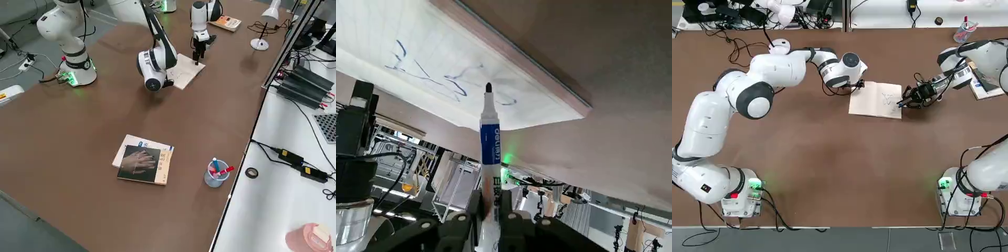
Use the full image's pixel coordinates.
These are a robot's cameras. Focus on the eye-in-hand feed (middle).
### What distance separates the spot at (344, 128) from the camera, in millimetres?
Approx. 253 mm.

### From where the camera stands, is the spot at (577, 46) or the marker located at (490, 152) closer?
The spot at (577, 46).

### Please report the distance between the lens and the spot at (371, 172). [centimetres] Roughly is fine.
Approx. 31 cm.

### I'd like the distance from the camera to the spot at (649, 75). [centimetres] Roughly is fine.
Approx. 11 cm.

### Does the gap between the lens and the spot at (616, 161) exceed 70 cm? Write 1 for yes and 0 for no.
0

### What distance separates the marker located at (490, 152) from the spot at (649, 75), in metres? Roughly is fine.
Approx. 0.10 m.

